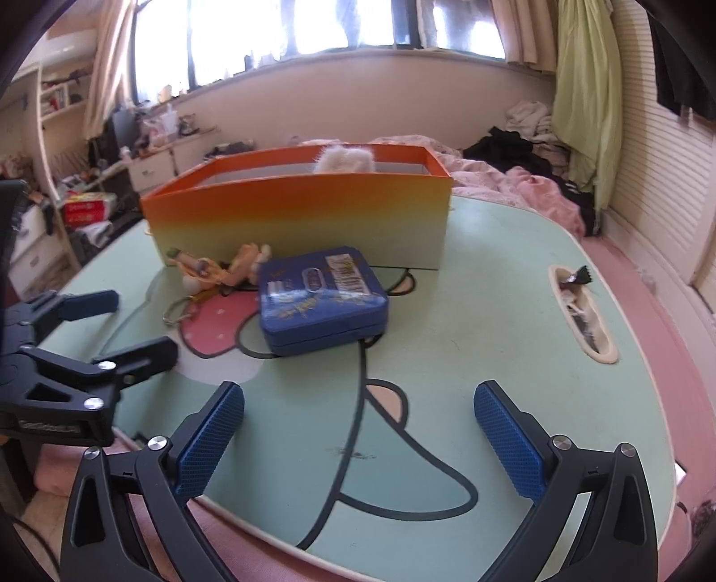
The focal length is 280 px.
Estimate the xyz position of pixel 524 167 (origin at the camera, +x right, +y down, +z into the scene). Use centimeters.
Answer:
(60.8, -50.3, 78.3)

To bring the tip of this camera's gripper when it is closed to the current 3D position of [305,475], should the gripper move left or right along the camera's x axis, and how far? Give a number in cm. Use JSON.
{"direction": "left", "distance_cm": 2.1}

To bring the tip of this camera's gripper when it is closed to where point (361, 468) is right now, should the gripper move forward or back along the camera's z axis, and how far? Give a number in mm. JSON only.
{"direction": "back", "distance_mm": 36}

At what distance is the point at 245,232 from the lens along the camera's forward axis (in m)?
0.178

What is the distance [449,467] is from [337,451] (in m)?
0.045

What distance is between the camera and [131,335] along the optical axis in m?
0.145

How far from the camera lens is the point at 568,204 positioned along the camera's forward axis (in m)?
0.472

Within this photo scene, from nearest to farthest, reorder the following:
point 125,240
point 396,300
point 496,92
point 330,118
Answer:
point 396,300
point 125,240
point 496,92
point 330,118

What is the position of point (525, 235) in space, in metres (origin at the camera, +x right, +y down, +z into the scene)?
(0.169, -0.069, 0.235)

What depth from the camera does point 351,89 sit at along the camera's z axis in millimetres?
1026

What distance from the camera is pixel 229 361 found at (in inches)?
5.26

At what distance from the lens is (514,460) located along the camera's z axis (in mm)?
69

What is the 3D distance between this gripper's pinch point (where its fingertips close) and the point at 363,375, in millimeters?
4

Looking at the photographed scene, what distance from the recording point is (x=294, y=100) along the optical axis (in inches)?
42.91

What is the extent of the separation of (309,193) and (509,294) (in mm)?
146

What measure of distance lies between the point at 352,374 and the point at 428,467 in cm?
5.6

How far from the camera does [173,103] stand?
3.541ft

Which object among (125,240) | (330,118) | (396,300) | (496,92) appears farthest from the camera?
(330,118)

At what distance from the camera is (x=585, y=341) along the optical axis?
13.2 centimetres

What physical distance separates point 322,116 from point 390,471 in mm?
1462

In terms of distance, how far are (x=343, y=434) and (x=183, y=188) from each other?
0.865 ft

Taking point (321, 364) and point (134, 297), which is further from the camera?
point (134, 297)

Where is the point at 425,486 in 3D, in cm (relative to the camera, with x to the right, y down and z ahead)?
(2.6, 6.9, 8.6)

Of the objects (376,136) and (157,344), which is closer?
(157,344)

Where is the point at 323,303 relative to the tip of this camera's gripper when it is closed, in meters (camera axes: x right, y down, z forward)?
(-0.018, -0.037, 0.005)

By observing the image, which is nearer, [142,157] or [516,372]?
[516,372]

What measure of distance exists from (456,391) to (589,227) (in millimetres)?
931
